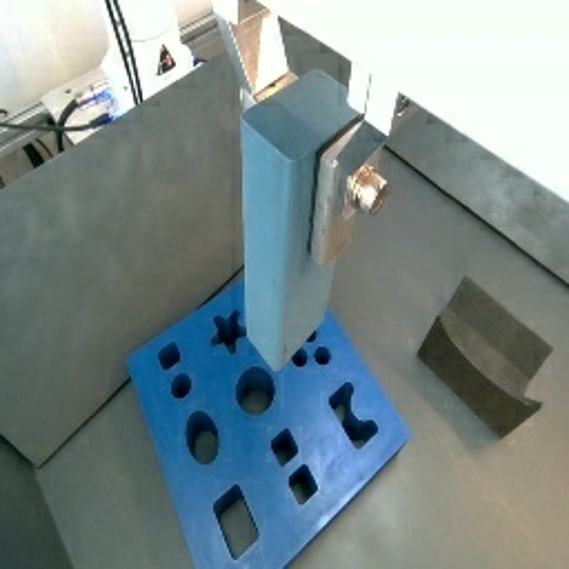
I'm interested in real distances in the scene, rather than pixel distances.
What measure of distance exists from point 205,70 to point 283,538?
0.432 m

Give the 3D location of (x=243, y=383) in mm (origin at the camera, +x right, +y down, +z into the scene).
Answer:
(-40, 84, 406)

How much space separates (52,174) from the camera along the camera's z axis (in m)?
0.372

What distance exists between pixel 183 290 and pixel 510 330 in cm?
42.9

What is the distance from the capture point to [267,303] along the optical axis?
162mm

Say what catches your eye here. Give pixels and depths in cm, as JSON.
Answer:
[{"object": "blue board", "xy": [178, 367], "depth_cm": 39.5}]

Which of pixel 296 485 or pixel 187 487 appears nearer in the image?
pixel 187 487

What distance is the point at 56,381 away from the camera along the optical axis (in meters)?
0.392

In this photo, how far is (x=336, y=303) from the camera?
0.496 m

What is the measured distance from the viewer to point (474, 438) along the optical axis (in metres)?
0.410

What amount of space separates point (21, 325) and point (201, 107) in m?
0.289

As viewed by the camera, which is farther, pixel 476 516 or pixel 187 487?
pixel 476 516

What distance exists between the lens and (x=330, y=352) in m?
0.406

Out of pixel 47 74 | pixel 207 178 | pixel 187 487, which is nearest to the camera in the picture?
pixel 187 487

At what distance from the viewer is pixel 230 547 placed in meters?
0.353

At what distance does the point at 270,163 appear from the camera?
0.118 meters

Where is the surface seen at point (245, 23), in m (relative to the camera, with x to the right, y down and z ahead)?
(-0.011, -0.066, 0.115)

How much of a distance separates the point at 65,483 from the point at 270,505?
0.237 m
